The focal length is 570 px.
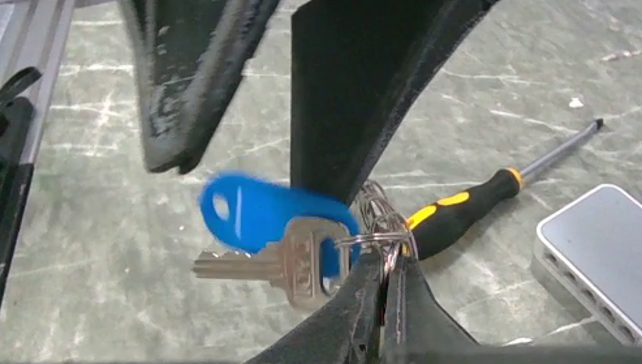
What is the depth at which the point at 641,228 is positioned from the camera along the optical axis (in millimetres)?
317

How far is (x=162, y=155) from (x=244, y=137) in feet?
1.160

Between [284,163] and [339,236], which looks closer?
[339,236]

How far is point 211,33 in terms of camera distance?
0.121m

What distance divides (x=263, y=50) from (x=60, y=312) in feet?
0.948

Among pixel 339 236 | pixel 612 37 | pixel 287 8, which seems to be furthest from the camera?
pixel 287 8

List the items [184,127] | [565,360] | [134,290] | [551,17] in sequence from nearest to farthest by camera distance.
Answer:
[565,360]
[184,127]
[134,290]
[551,17]

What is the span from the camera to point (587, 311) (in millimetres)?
313

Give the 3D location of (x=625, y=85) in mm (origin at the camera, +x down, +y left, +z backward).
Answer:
(-81, -251, -435)

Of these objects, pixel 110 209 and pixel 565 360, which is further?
pixel 110 209

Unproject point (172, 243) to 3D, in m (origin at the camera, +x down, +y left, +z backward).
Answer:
(0.043, 0.100, -0.411)

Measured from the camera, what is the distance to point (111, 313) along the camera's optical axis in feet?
1.248

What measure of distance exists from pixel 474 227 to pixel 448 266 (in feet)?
0.118

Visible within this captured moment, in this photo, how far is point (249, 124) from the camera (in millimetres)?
484

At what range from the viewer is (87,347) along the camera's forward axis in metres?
0.367

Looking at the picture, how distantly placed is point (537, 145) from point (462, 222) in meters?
0.109

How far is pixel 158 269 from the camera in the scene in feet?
1.304

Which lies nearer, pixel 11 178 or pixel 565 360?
pixel 565 360

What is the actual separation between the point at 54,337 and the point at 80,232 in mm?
83

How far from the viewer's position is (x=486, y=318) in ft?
1.062

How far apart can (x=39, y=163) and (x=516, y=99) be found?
391mm

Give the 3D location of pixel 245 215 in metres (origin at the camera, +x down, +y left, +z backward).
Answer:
(0.009, 0.019, -0.154)

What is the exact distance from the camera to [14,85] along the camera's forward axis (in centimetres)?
52.5
